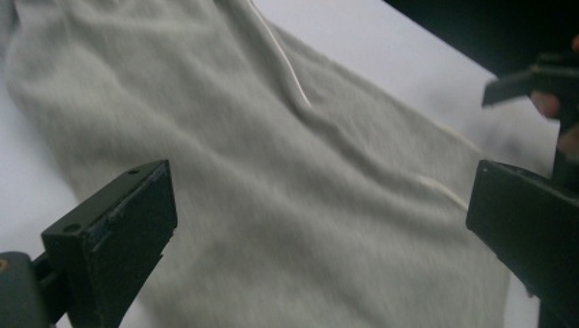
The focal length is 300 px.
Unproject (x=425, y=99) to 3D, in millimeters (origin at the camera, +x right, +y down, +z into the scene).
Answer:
(144, -69, 315)

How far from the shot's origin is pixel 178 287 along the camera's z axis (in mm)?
130

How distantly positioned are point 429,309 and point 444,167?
127 mm

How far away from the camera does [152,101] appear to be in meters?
0.168

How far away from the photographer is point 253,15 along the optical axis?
0.734 feet

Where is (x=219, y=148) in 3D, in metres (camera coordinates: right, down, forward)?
(-0.042, -0.010, 0.178)

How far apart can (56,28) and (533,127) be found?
465 millimetres

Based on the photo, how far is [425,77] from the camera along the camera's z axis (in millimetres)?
347

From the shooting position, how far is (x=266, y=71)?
0.225m

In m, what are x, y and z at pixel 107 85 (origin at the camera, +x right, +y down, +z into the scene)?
(-0.101, -0.044, 0.163)

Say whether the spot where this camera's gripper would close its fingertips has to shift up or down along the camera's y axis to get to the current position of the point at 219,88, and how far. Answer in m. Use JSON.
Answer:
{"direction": "up", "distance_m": 0.050}

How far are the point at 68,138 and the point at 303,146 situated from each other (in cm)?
13.5

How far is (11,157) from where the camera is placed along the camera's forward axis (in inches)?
5.49

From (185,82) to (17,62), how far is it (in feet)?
0.272

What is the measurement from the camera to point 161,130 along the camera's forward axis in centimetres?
16.2

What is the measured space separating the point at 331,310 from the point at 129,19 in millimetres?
205

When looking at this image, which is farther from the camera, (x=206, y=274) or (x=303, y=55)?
(x=303, y=55)

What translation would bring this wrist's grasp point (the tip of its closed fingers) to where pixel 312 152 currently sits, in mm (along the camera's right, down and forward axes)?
(6, -10, 96)

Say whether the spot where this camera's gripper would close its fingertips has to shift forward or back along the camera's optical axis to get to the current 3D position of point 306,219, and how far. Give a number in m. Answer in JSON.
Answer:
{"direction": "forward", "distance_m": 0.062}

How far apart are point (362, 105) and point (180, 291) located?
20.8 centimetres

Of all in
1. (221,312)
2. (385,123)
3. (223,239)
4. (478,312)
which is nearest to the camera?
(221,312)

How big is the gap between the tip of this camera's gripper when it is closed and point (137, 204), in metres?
0.062

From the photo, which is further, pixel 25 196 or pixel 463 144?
pixel 463 144

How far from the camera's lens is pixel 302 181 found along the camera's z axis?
7.45 inches

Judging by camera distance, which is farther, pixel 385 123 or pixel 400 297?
pixel 385 123

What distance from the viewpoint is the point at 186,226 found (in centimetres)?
14.7

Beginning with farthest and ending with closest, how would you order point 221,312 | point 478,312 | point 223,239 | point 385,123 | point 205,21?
point 385,123 > point 205,21 > point 478,312 > point 223,239 > point 221,312
